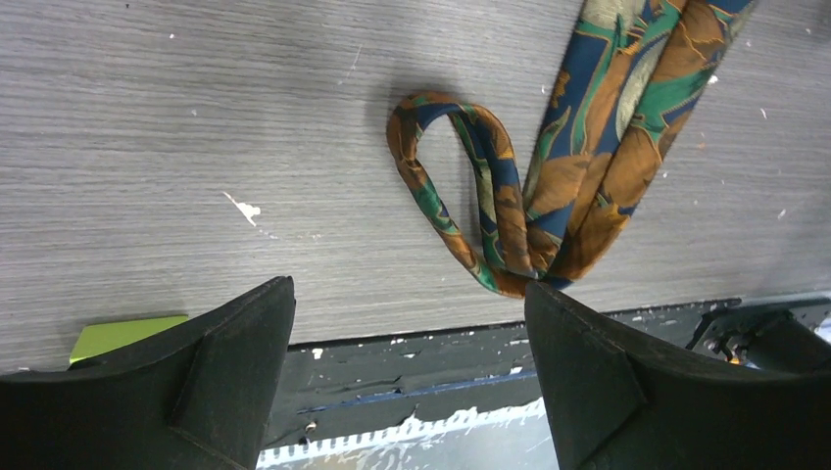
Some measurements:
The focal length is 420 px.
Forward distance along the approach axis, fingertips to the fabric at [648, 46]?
128 millimeters
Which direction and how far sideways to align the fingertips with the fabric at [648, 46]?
right by 120 millimeters
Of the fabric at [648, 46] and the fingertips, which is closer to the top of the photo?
the fabric at [648, 46]
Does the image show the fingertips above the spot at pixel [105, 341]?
yes
